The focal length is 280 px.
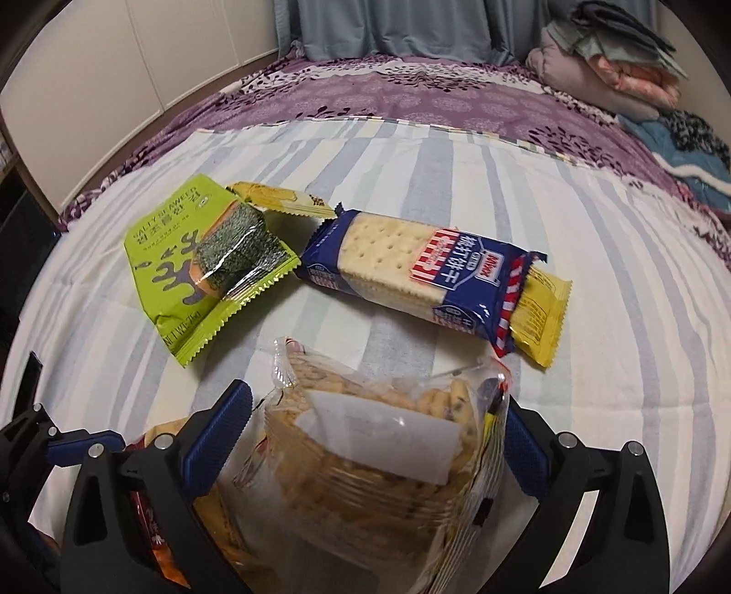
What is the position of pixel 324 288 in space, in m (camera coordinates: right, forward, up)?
(-0.022, 0.152, 0.007)

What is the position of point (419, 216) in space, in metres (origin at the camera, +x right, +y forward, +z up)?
(0.036, 0.180, 0.057)

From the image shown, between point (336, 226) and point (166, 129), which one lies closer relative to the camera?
point (336, 226)

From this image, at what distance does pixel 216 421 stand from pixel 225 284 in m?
0.070

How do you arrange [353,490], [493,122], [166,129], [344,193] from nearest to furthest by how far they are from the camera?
[353,490], [344,193], [493,122], [166,129]

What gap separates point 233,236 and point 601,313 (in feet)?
0.703

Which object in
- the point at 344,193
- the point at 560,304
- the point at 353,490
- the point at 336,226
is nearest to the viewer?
the point at 353,490

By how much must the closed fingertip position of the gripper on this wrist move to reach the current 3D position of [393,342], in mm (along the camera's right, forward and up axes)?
(12, 1, 18)

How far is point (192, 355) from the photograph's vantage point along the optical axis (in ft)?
0.373

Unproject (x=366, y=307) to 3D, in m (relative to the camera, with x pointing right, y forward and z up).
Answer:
(0.001, 0.143, -0.003)

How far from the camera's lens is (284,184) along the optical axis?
0.232 m

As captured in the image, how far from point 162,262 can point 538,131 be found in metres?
0.675

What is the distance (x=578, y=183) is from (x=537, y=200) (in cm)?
10.3

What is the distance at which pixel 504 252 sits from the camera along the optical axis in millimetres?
109

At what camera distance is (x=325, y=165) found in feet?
0.814

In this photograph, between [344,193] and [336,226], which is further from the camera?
[344,193]

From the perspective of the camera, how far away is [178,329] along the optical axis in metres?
0.112

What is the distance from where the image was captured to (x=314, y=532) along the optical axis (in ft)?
0.227

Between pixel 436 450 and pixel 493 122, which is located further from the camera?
pixel 493 122

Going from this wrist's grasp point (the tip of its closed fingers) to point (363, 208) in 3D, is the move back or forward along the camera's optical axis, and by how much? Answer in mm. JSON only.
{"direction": "forward", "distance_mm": 63}

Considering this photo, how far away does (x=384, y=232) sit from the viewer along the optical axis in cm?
13.8

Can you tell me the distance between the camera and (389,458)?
0.067m

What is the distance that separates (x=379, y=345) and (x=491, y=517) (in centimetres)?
9.5

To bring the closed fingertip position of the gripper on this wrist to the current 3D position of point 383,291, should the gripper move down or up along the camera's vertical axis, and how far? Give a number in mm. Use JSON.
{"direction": "up", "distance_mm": 41}

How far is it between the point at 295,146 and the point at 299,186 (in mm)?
111

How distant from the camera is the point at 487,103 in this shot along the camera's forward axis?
0.519 meters

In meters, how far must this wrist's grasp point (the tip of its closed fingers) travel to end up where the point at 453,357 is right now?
0.042
